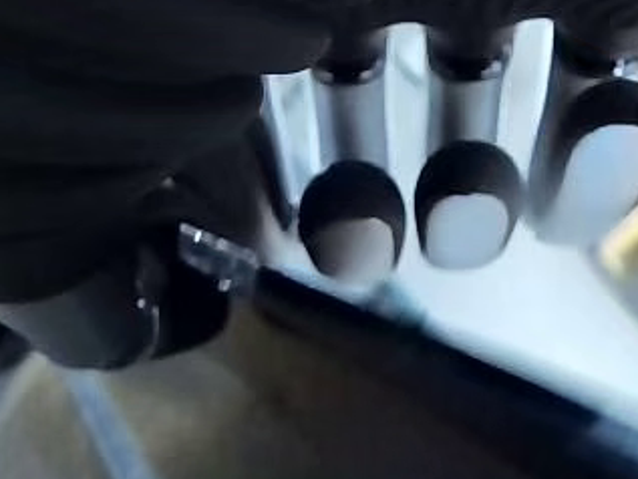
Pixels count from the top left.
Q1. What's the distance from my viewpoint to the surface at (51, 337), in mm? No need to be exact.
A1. about 93 millimeters

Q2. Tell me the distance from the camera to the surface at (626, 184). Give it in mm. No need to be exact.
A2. about 118 millimeters

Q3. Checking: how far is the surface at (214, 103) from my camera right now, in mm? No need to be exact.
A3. about 70 millimeters

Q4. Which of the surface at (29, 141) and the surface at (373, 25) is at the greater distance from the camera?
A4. the surface at (373, 25)

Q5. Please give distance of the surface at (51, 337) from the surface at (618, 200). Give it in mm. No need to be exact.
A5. about 108 millimeters

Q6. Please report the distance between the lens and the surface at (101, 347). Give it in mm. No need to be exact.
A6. about 98 millimeters

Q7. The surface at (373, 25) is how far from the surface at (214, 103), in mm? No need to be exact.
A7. about 39 millimeters

